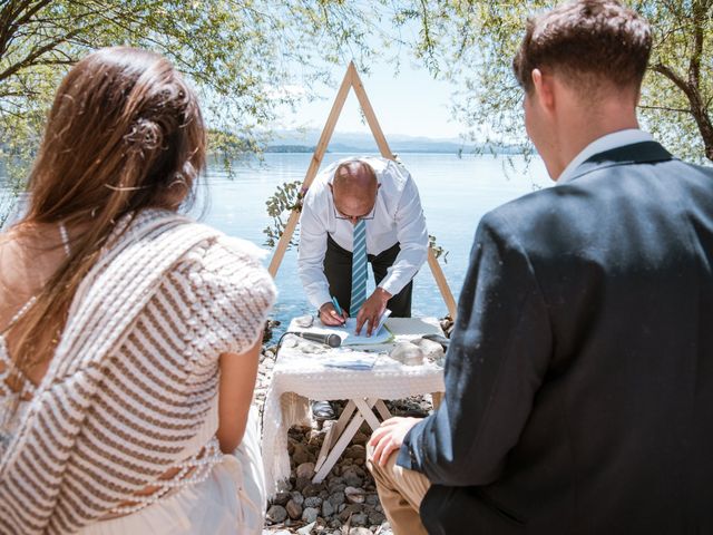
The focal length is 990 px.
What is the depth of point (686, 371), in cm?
224.5
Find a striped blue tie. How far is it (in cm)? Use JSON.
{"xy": [359, 268], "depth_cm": 443.7}
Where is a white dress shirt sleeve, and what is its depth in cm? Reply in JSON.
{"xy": [408, 241], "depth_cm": 451.4}
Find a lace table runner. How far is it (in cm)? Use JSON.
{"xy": [335, 385], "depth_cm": 360.6}
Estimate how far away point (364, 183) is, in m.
4.175
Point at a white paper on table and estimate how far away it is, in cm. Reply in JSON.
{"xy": [360, 338], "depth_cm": 389.9}
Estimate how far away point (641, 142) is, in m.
2.363
